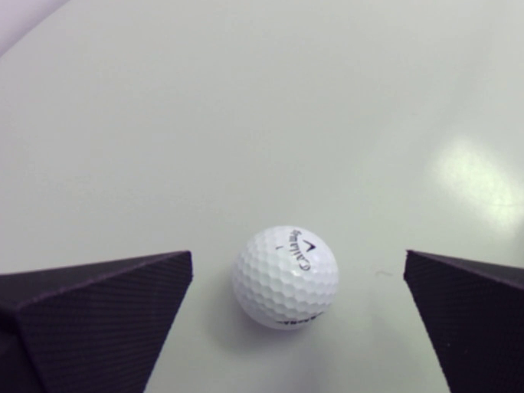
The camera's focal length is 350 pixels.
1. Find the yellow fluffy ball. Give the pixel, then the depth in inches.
I can't find the yellow fluffy ball in this picture.
